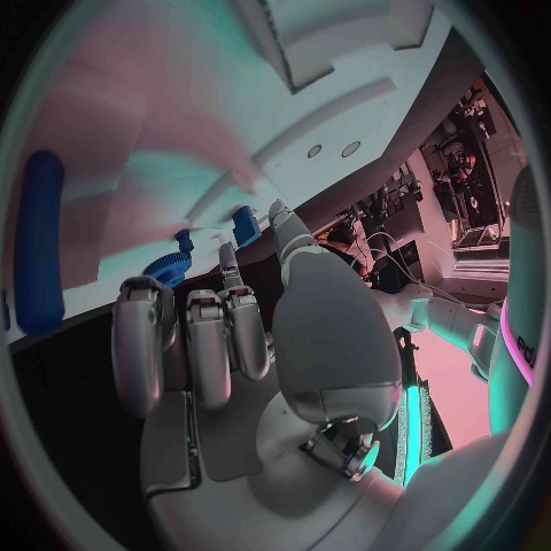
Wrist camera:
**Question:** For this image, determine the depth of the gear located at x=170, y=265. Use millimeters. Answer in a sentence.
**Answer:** Looking through the camera, the gear located at x=170, y=265 is about 146 mm away.

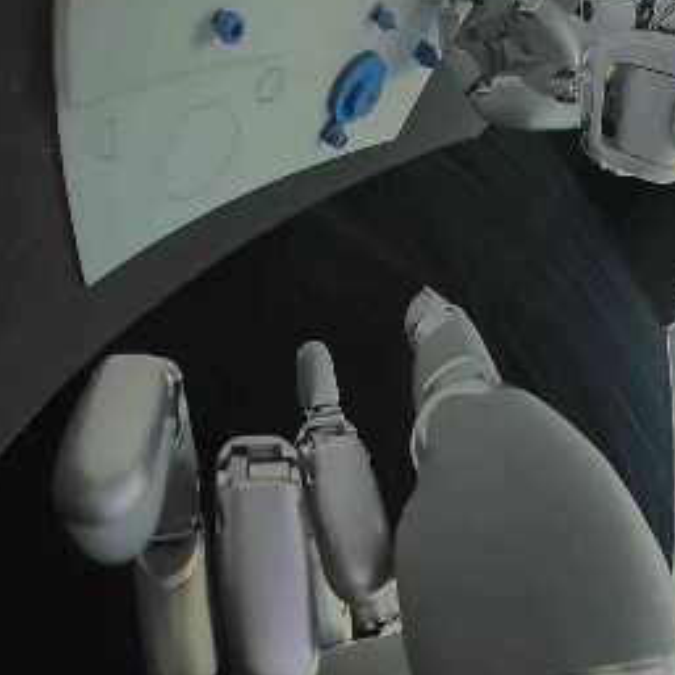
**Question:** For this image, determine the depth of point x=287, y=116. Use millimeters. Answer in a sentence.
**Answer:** Looking through the camera, point x=287, y=116 is about 277 mm away.

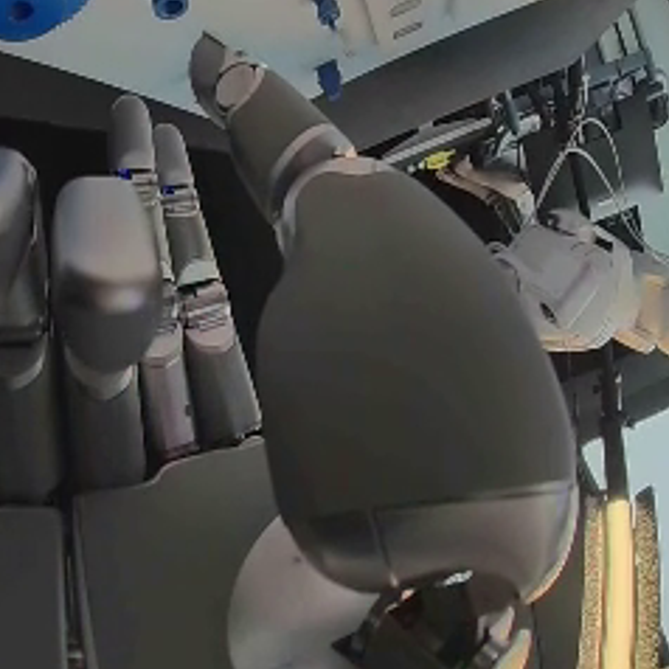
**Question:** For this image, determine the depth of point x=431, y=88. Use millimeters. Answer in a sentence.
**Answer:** Looking through the camera, point x=431, y=88 is about 456 mm away.

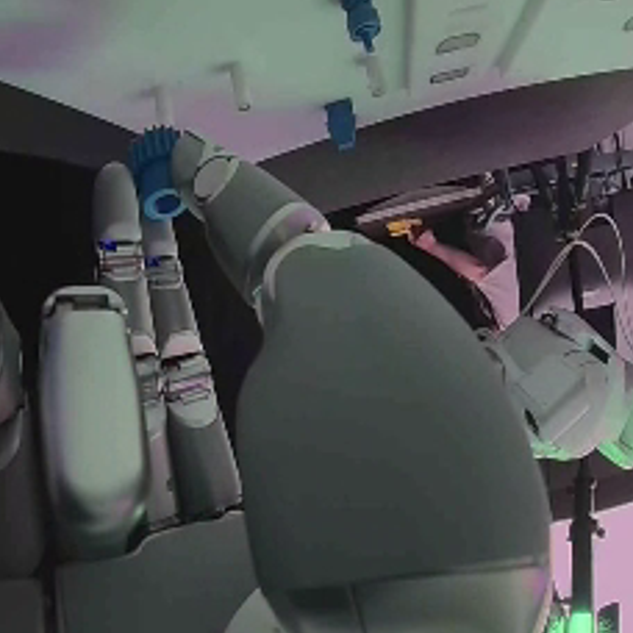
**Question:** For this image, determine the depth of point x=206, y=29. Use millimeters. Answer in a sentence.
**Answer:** Looking through the camera, point x=206, y=29 is about 130 mm away.

